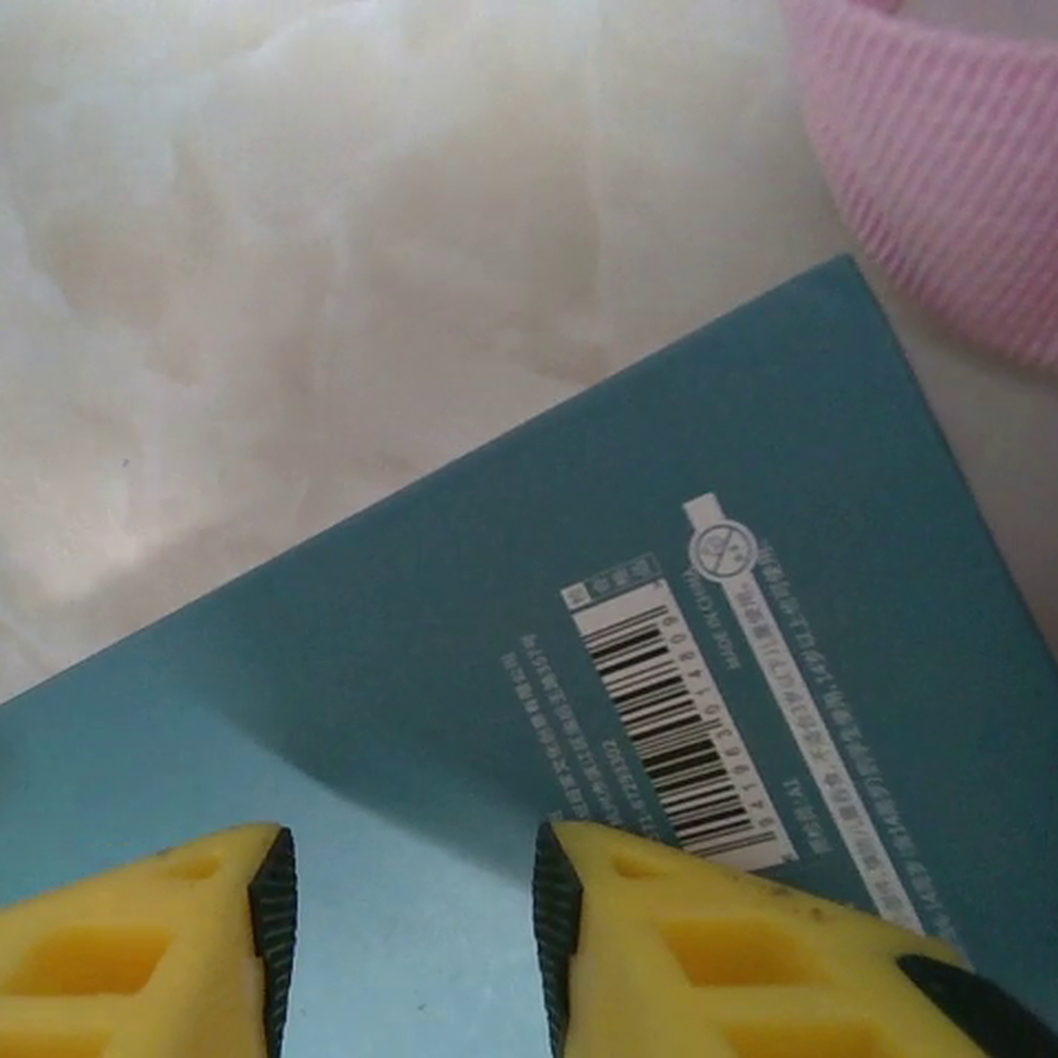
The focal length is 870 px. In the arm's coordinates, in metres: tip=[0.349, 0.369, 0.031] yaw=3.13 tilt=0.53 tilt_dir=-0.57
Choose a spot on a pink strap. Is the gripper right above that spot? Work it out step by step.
Pink strap: at (968, 148)
Going straight down, the gripper lands at: (457, 823)
Offset right in the picture ~ 0.046 m
Offset up in the picture ~ 0.072 m
Picture right, in the arm's axes = (cos(yaw), sin(yaw)) = (cos(3.13), sin(3.13)) = (-1.000, 0.012)
Picture up, in the arm's axes = (-sin(yaw), cos(yaw)) = (-0.012, -1.000)
Move = offset right * picture right + offset up * picture up = 0.046 * (-1.000, 0.012) + 0.072 * (-0.012, -1.000) = (-0.047, -0.071) m
Goal = tip + move = (0.349, 0.369) + (-0.047, -0.071) = (0.302, 0.298) m
Distance to move = sqrt((-0.047)**2 + (-0.071)**2) = 0.085 m
Lined up (within 0.02 m)? 0.085 >= 0.02, so no
